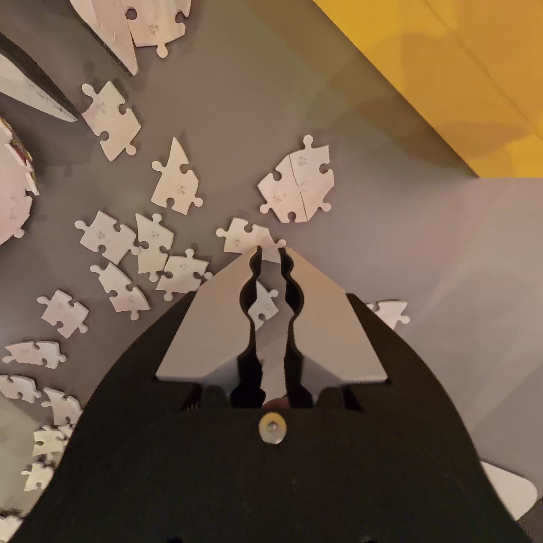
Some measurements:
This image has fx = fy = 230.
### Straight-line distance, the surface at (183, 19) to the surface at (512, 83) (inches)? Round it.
About 6 in, straight-line.

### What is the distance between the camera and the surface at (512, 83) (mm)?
I'd estimate 80 mm.

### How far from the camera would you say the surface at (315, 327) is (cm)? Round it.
Looks like 8 cm.

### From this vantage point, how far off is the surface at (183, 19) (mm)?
Around 122 mm.

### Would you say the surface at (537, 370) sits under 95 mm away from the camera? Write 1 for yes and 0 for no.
0

